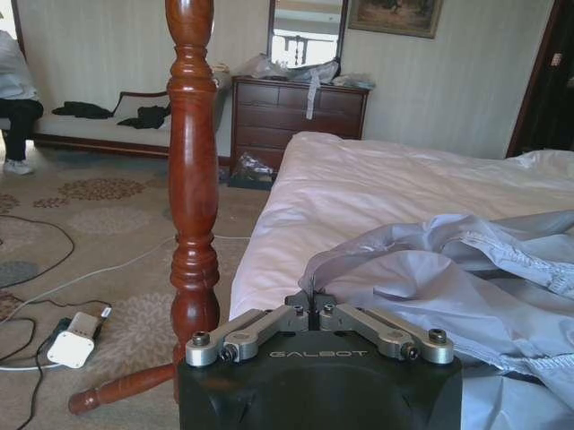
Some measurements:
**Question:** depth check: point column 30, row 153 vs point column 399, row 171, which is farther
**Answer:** point column 30, row 153

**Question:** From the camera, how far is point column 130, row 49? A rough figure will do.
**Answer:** 3.4 m

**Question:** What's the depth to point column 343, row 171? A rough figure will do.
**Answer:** 1.0 m

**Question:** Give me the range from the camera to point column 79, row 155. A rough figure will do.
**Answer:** 3.5 m

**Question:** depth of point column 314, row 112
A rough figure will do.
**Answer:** 3.1 m

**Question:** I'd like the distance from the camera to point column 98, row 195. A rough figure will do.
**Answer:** 2.5 m

